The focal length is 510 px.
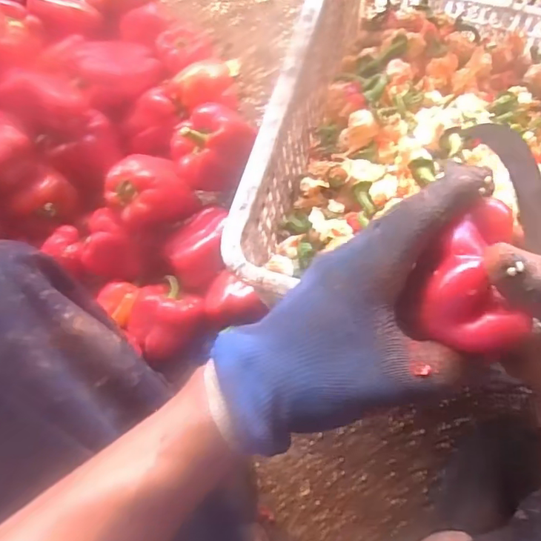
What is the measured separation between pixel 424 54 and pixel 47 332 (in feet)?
1.890

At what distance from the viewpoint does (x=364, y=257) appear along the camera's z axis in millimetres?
261

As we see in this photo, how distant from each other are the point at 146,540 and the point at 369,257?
18.2cm

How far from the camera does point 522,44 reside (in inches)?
27.23

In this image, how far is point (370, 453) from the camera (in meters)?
0.655

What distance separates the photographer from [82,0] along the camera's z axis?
80.6 cm

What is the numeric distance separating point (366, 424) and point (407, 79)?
1.458ft

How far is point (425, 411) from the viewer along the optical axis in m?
0.659

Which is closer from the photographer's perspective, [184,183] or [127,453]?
[127,453]

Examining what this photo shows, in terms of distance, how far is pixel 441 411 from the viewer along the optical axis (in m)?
0.656

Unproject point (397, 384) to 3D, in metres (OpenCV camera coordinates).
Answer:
(0.063, 0.055, 0.254)

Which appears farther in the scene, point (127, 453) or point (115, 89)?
point (115, 89)

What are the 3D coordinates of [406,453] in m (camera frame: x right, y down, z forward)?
(0.171, 0.227, 0.649)

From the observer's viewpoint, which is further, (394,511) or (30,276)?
(394,511)

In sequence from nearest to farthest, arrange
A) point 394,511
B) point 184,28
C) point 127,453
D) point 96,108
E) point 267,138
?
point 127,453 < point 267,138 < point 394,511 < point 96,108 < point 184,28

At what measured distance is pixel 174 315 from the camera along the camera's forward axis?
0.643 m

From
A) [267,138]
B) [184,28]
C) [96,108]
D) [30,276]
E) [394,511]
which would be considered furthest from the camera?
[184,28]

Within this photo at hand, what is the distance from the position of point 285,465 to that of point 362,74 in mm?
512

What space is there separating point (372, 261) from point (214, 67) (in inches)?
22.68

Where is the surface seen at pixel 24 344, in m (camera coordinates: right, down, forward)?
(-0.136, 0.040, 0.302)

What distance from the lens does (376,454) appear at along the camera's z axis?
0.654 m

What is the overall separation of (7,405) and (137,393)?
70 millimetres

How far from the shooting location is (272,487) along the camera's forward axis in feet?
2.141
